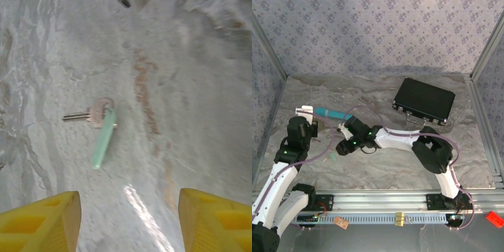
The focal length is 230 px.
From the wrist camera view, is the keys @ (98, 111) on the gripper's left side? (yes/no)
Yes.
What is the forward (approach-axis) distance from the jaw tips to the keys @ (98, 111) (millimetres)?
105 mm.
